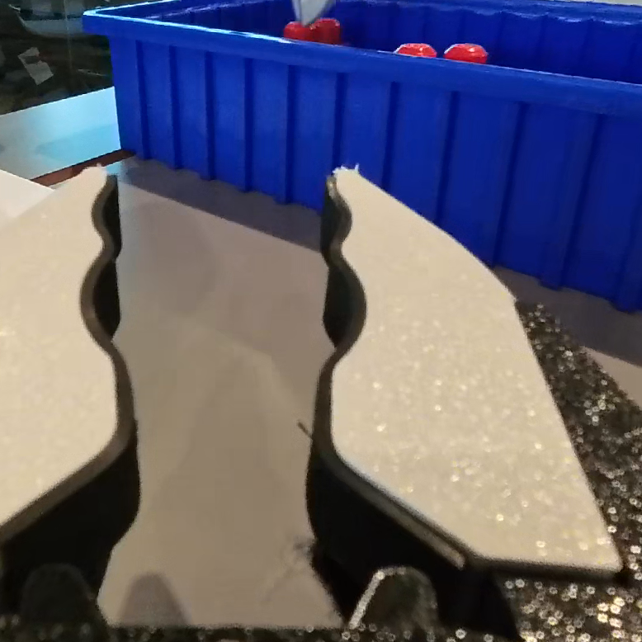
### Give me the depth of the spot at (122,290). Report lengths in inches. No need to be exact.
Looks like 12 inches.

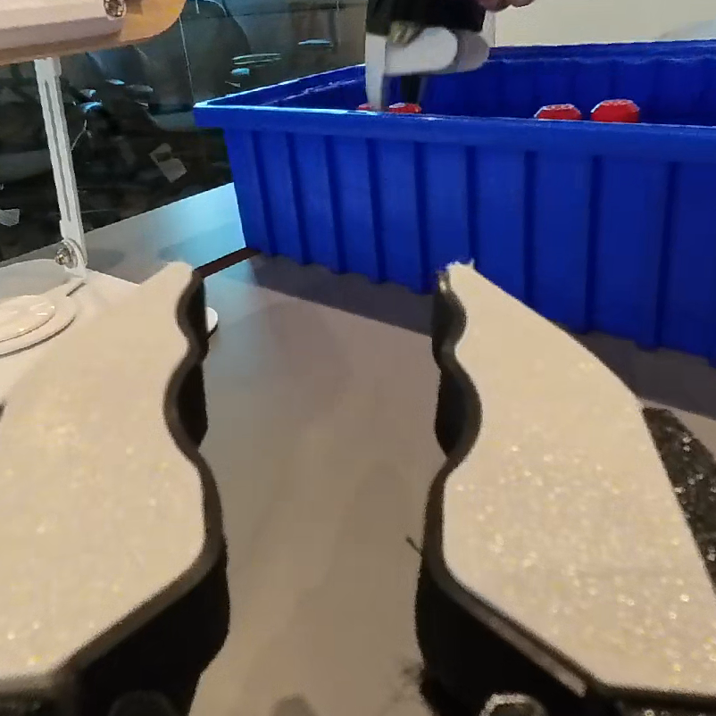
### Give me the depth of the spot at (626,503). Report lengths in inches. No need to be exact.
Looks like 3 inches.

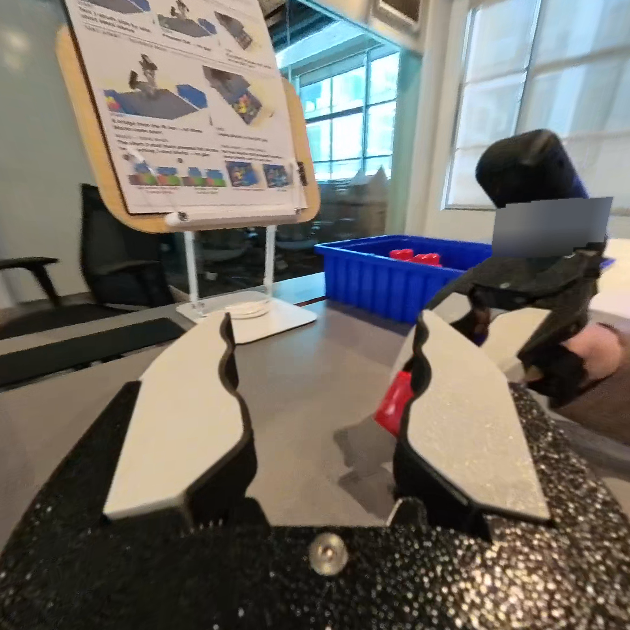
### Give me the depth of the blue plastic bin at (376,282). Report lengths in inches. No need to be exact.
Looks like 21 inches.

